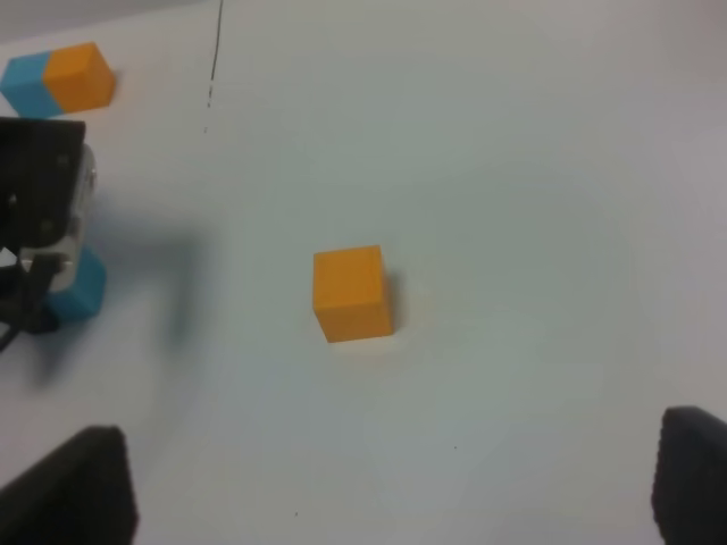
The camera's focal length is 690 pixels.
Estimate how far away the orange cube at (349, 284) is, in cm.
34.9
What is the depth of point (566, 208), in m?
0.404
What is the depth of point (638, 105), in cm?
45.9
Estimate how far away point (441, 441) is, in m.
0.319
